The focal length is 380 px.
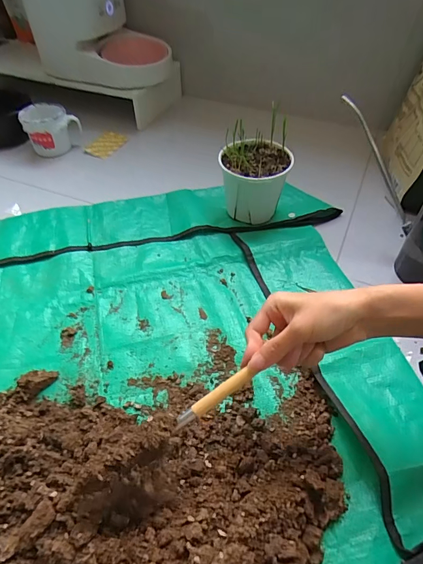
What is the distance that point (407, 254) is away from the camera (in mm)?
558

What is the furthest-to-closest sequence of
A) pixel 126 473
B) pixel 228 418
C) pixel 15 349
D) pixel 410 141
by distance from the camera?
pixel 410 141 → pixel 15 349 → pixel 228 418 → pixel 126 473

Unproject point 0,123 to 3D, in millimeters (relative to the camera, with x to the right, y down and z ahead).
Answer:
(-451, -338, 800)

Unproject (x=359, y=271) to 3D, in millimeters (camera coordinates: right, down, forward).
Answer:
(225, -15, 578)

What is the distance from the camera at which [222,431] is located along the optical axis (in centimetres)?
40.2

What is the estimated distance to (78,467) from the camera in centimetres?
36.9

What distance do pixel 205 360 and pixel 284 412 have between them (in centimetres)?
11.3

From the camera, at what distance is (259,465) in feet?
1.240

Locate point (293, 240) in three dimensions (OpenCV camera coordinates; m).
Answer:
(0.130, -0.065, 0.600)

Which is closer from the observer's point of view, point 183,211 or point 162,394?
point 162,394

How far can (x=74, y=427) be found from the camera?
0.389 meters

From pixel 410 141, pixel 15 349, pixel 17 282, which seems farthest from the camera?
pixel 410 141

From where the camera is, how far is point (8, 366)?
0.460m

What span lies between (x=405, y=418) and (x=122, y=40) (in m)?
0.861

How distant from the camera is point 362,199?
68.0 cm

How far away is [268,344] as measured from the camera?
33.0 centimetres

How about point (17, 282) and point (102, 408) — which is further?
point (17, 282)

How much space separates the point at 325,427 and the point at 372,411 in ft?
0.182

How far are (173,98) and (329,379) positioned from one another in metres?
0.780

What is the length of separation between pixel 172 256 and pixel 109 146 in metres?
0.359

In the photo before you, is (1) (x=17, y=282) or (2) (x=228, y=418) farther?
(1) (x=17, y=282)

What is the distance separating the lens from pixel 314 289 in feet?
1.813

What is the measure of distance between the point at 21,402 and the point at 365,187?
0.649 metres
